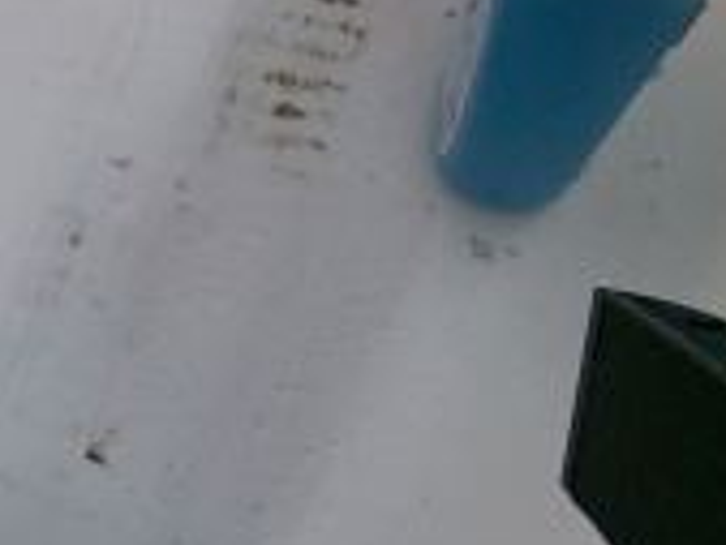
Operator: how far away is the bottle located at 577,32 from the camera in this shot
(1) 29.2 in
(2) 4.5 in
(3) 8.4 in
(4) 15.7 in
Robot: (3) 8.4 in
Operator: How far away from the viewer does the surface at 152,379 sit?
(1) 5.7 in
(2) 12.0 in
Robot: (2) 12.0 in
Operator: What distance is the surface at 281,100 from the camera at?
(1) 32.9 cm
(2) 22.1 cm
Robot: (1) 32.9 cm
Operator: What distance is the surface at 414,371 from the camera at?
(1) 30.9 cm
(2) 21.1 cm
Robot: (1) 30.9 cm
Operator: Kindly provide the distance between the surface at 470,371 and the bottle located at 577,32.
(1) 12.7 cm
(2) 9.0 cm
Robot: (1) 12.7 cm
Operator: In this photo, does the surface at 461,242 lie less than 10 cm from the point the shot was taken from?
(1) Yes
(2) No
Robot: (2) No
